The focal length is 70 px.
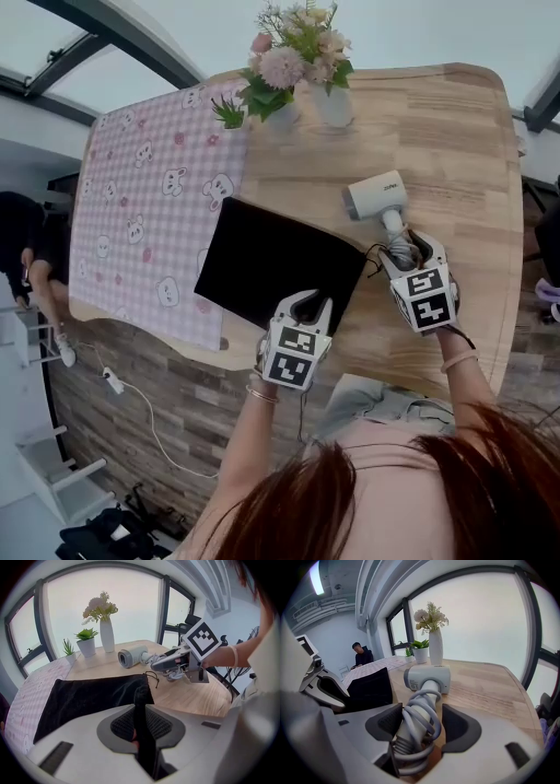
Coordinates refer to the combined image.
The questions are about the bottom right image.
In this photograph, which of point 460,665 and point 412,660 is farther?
point 412,660

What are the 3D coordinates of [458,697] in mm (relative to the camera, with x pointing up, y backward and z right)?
(-63, -145, 90)

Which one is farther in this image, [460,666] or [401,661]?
[401,661]

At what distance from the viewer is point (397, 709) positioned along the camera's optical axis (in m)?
0.076

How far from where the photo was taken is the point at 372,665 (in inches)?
24.67

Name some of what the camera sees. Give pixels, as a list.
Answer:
- handle [420,713]

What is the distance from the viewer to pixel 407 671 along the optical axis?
0.531 ft

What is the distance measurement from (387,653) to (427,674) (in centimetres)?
198.0

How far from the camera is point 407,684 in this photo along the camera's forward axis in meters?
0.162

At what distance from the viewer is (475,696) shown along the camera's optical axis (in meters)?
0.134

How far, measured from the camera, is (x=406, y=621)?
0.991 meters

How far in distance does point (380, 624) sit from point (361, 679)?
1.899 m

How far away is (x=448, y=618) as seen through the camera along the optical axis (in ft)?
2.131

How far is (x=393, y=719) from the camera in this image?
0.063 m

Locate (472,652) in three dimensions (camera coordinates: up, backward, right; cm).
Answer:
(22.1, -62.4, 58.6)

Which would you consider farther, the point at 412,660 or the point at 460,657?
the point at 460,657

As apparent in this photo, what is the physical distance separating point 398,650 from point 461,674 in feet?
5.745

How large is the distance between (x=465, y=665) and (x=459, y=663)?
3.9 cm
